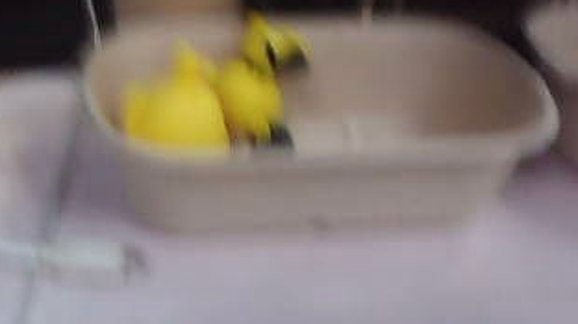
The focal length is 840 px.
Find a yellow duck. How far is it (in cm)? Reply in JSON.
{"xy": [175, 113], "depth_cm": 31.6}
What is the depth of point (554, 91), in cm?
36.3
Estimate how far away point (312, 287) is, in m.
0.312
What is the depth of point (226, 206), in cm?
31.4
